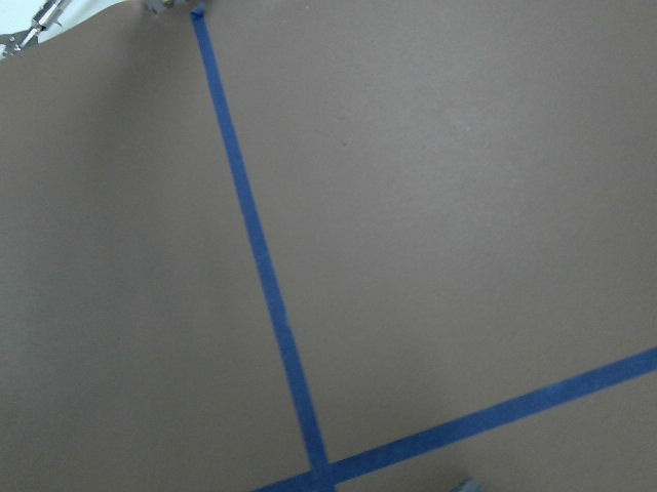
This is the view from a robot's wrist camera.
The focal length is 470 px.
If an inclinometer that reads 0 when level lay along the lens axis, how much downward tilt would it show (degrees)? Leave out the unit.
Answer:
67
